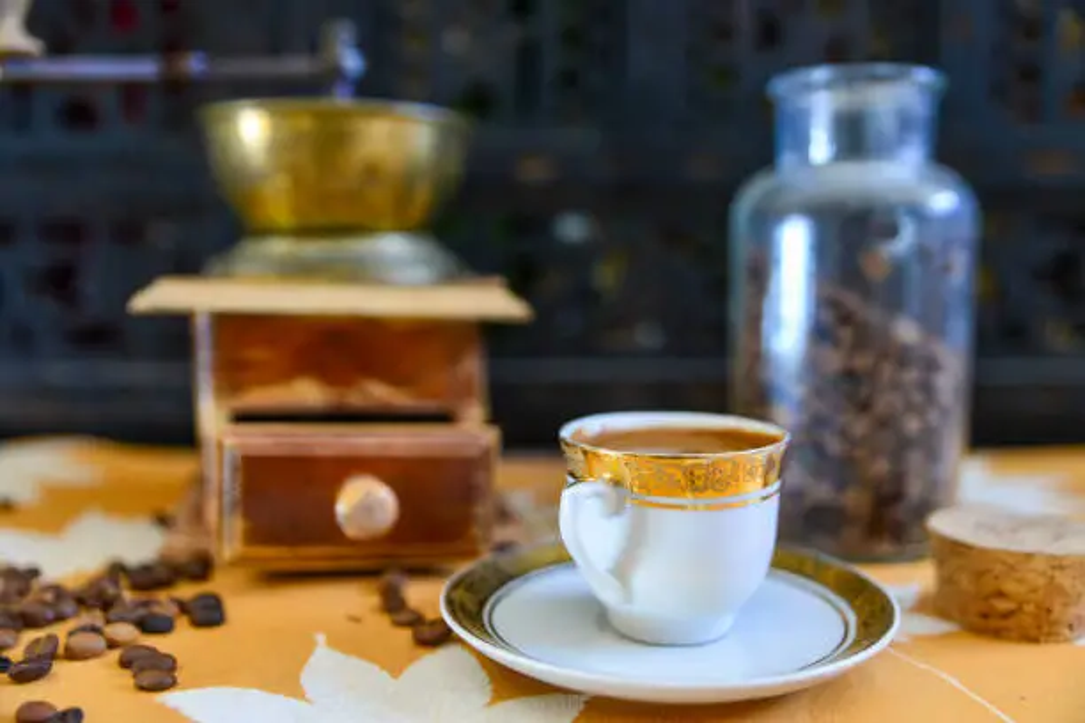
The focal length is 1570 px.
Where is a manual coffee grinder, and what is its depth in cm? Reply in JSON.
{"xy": [339, 341], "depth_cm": 51.6}
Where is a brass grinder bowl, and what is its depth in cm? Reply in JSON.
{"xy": [334, 163], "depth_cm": 53.1}
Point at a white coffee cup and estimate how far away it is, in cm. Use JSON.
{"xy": [671, 520], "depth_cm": 42.2}
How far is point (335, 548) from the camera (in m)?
0.51
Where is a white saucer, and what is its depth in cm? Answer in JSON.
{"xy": [612, 665], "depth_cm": 42.1}
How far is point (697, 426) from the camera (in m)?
0.47
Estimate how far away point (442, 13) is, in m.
0.70
